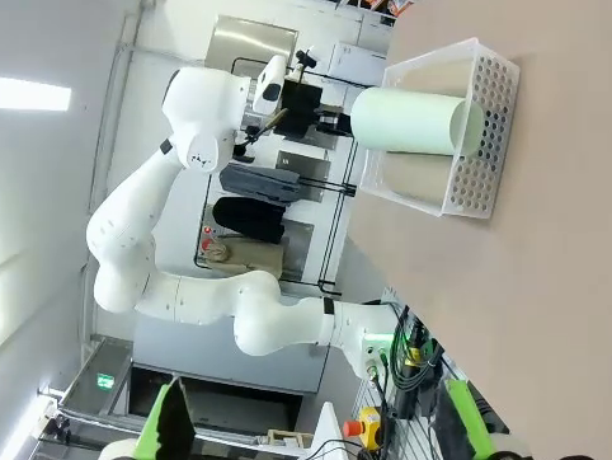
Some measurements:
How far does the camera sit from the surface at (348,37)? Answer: The depth is 3.886 m.
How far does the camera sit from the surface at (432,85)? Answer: The depth is 0.567 m.
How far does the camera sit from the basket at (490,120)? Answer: The depth is 0.495 m.
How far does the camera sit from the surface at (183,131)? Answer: The depth is 0.690 m.
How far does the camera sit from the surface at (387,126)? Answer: The depth is 0.541 m.
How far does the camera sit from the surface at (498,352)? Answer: The depth is 0.448 m.
